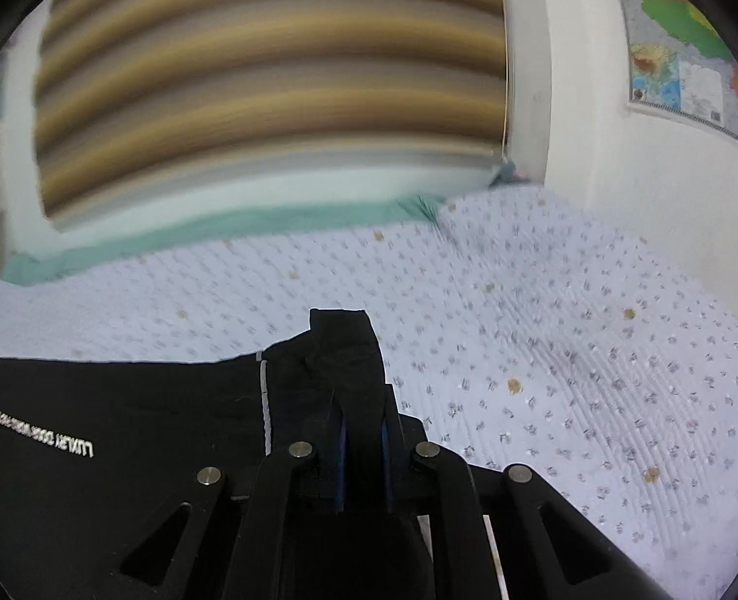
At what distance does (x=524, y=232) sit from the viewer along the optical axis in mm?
487

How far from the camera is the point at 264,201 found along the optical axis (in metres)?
0.68

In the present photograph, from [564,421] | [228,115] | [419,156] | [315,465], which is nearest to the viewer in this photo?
[315,465]

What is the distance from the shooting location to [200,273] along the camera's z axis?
1.749 feet

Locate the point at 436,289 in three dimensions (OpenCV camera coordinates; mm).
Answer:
(113, -18, 494)

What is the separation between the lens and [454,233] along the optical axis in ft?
1.95

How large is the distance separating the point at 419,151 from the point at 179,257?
621 millimetres

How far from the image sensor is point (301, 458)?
0.07 meters

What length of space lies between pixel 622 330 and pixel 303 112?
2.331 ft

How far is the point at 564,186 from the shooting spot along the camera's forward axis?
59.3 centimetres

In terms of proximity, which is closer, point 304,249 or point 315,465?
point 315,465

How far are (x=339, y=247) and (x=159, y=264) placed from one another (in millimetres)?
408

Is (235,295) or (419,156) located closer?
(235,295)

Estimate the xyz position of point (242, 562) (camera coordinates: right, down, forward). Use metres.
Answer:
(-0.023, 0.047, 0.036)

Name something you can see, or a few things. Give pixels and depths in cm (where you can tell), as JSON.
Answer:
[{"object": "black garment", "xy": [122, 419]}, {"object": "map", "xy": [684, 53]}, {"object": "striped blind", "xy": [268, 111], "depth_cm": 55.2}, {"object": "bed", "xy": [561, 355], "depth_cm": 32.6}]

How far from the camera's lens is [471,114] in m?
0.63

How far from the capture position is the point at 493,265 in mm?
512

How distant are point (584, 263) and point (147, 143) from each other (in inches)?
36.53
